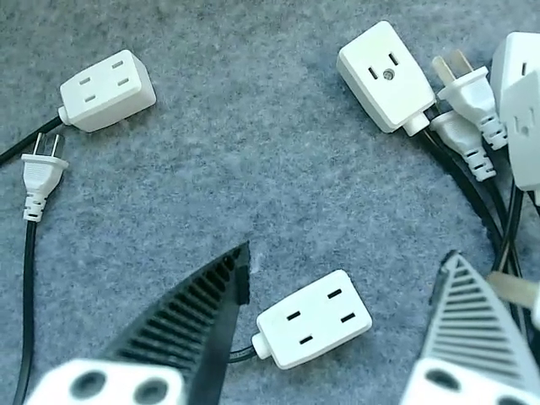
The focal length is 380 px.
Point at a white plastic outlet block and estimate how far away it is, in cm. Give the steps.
Location: (315, 319)
Edges: (255, 351), (359, 296)
Apparent span = sqrt((359 - 255)^2 + (351 - 296)^2) = 118 px
Actual span: about 5.4 cm
Depth = focal length * actual span / apparent span = 380 * 5.4 / 118 = 17.4 cm
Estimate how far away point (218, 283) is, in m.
0.108
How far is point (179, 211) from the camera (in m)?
0.212
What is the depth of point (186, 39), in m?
0.232
